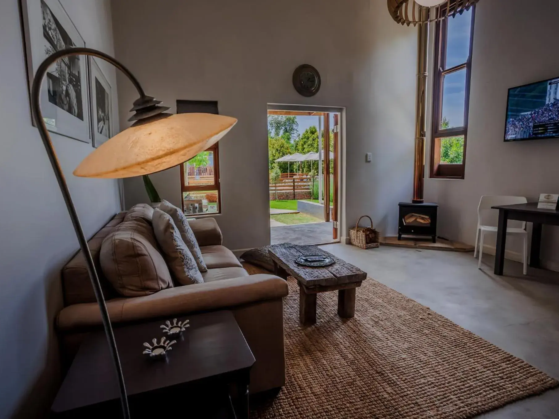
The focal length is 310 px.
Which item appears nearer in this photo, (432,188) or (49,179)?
(49,179)

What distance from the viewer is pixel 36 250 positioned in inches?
42.5

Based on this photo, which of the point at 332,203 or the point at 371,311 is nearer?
the point at 371,311

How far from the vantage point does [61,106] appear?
1412mm

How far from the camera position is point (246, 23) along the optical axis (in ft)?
12.6

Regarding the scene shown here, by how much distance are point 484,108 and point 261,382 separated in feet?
13.9

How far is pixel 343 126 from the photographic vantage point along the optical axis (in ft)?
14.9

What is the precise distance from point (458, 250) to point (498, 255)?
90 centimetres

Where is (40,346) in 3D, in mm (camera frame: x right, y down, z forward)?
(-841, 481, 1070)

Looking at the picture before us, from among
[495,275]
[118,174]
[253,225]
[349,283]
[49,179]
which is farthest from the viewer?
[253,225]

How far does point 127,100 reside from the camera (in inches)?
138

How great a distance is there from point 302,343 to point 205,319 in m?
1.02

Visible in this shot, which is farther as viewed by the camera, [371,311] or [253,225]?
[253,225]

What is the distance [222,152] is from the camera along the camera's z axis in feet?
12.8

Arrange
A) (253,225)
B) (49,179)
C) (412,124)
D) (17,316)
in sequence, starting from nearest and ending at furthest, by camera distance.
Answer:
(17,316), (49,179), (253,225), (412,124)

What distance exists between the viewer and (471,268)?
3.54 meters

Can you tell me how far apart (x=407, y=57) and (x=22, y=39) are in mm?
4902

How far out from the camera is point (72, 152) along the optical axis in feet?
5.18

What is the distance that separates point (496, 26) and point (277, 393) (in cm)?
466

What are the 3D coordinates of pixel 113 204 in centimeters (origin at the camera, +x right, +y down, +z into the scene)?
(-154, -5, 284)

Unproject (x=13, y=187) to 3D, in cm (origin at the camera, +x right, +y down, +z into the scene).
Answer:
(-82, -7, 94)

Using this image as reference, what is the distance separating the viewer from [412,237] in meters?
4.82

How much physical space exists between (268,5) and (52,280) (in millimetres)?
4010
